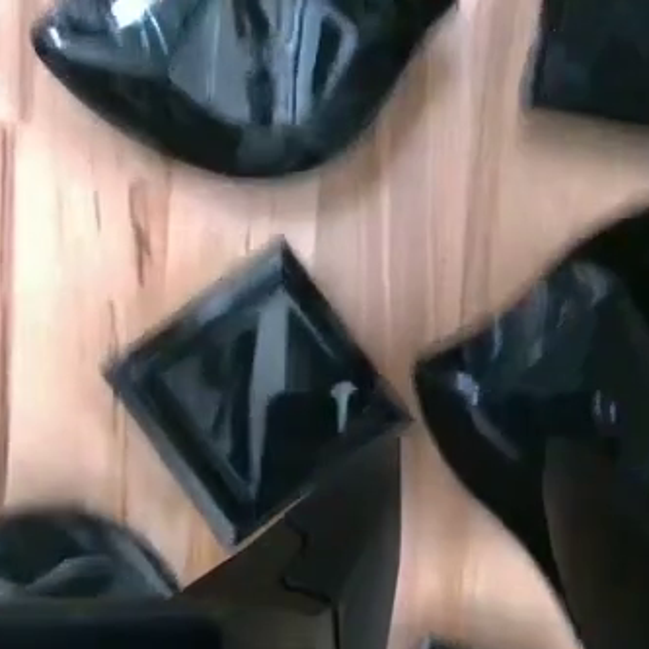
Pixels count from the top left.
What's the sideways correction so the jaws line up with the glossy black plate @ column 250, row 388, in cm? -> 5.9 left
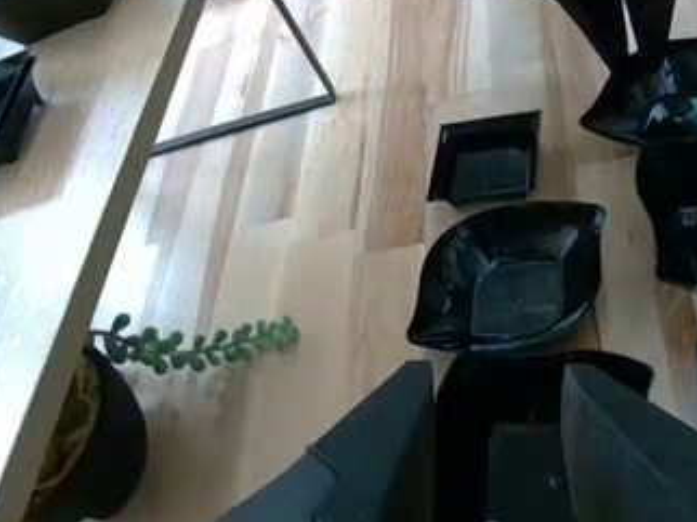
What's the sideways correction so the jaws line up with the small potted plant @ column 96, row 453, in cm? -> 17.8 left
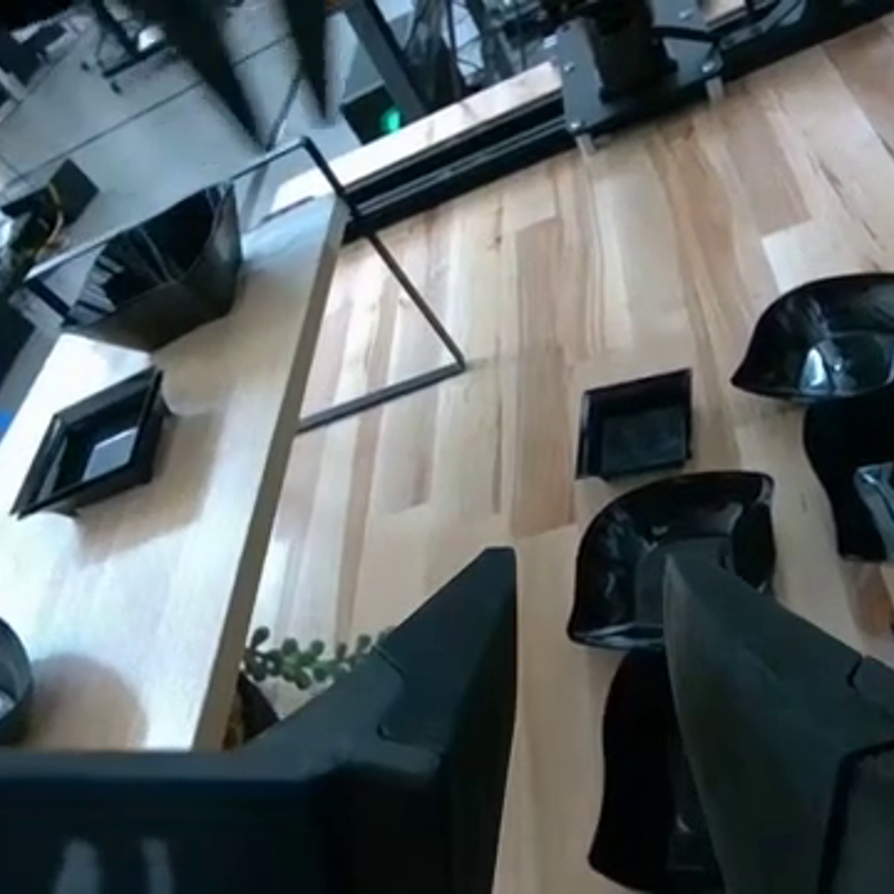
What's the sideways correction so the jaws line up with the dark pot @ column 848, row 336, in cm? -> 15.0 right
